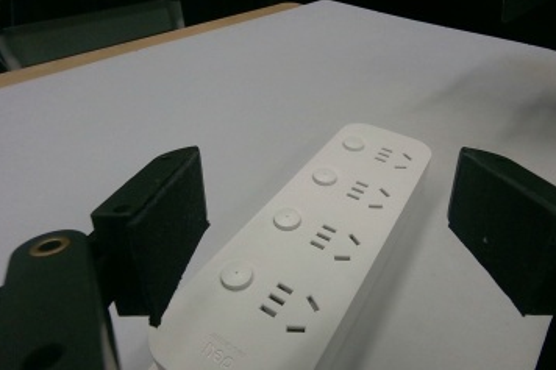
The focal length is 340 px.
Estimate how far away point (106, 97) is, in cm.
35.9
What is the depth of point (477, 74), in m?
0.405
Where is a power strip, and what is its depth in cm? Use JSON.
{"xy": [264, 311], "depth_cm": 14.6}
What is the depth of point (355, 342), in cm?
16.6
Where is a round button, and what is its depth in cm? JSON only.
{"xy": [236, 275], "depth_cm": 15.8}
